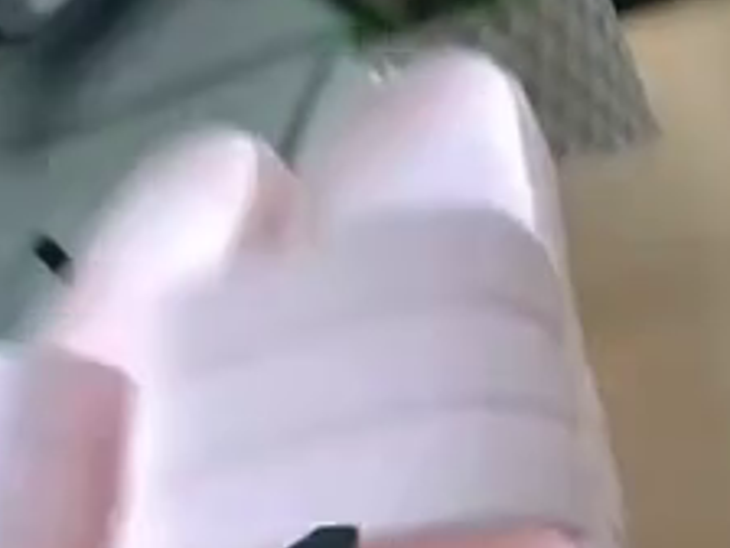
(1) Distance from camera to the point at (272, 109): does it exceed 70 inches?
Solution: Yep
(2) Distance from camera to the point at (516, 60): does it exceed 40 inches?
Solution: Nope
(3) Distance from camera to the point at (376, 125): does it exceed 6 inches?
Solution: Yep
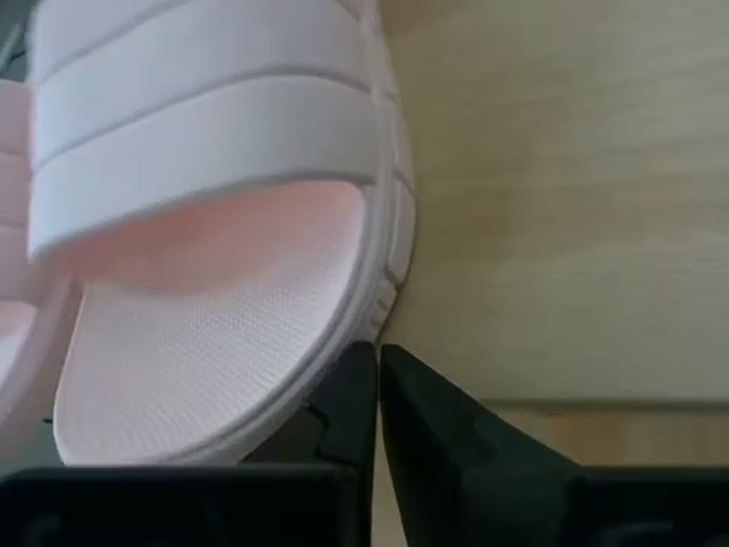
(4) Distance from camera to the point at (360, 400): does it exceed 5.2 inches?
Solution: Nope
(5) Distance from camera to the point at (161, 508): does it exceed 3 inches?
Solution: Nope
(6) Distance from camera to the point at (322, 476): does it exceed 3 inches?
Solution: Nope
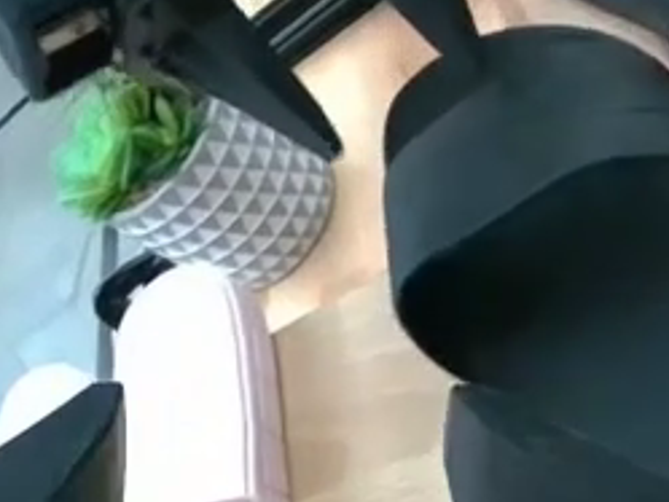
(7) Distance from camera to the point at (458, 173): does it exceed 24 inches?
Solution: Nope
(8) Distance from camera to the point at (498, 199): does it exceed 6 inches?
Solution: Yep
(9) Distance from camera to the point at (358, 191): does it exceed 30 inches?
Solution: Nope
